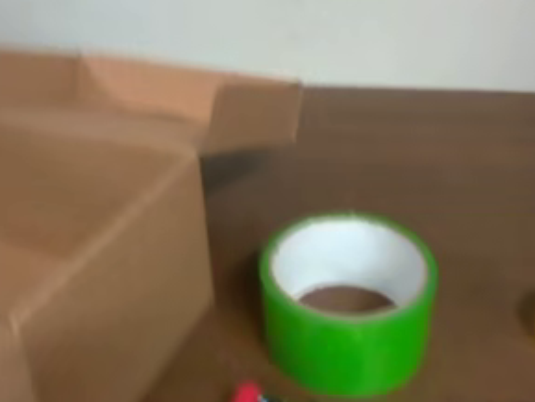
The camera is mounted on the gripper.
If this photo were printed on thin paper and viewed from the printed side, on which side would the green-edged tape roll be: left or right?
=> right
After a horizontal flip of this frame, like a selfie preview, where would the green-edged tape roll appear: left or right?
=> left
